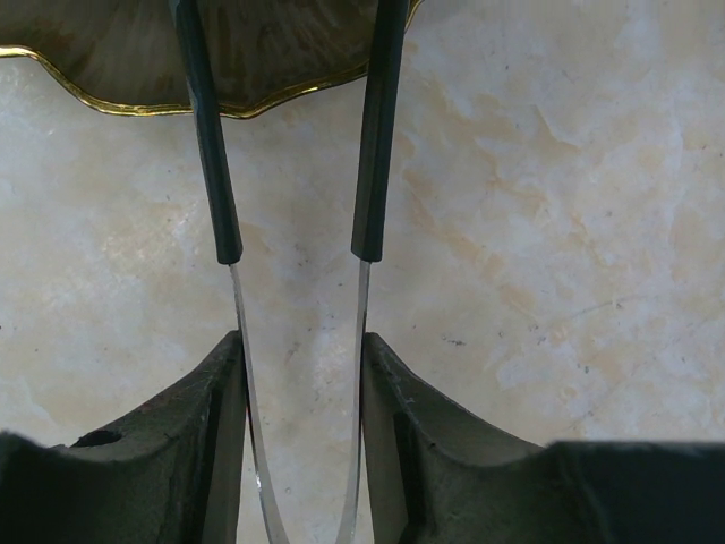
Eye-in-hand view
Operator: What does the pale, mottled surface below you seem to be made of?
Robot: Marble or marble-look tile
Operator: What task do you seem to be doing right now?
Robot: Perhaps reaching toward a gold-edged dish
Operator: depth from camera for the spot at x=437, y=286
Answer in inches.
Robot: 8
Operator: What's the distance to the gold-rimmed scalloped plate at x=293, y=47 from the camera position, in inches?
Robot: 6
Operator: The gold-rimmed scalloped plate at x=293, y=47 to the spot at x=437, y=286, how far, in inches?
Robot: 4
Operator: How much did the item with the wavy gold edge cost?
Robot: I can't tell its price from the photo.
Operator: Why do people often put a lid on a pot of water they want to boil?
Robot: A lid traps heat, so the water boils sooner.
